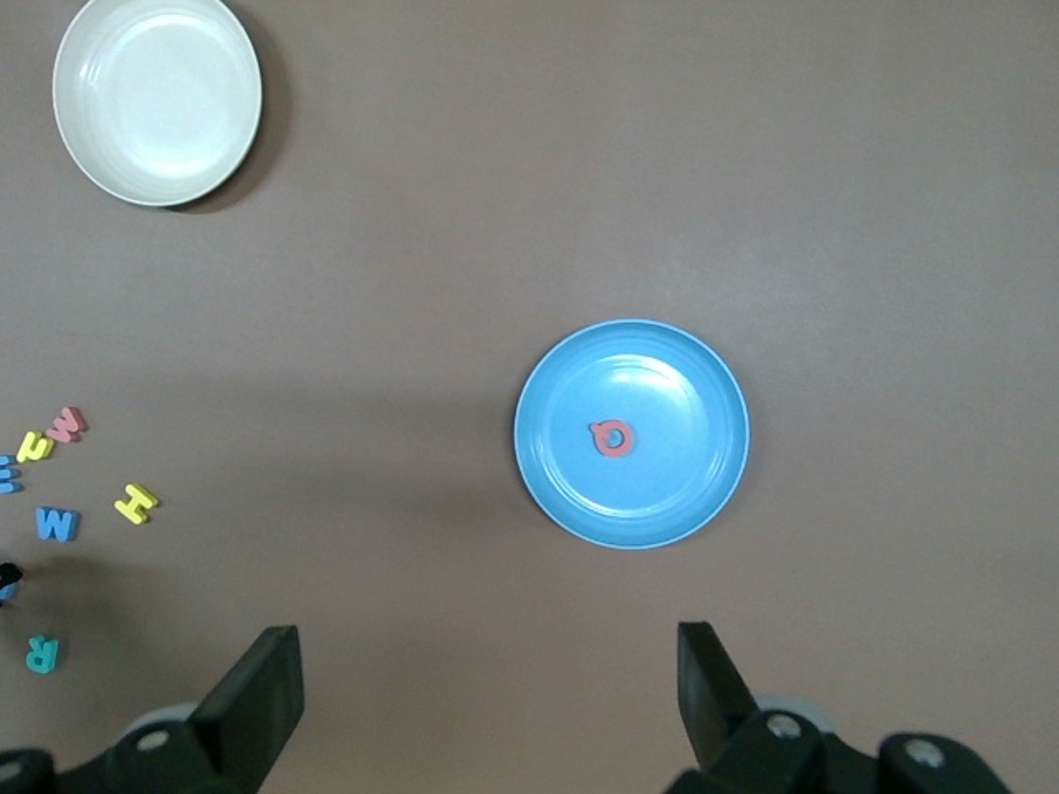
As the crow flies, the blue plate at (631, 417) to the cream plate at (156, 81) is 54cm.
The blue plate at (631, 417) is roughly 20cm across.
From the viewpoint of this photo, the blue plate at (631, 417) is 56cm away.
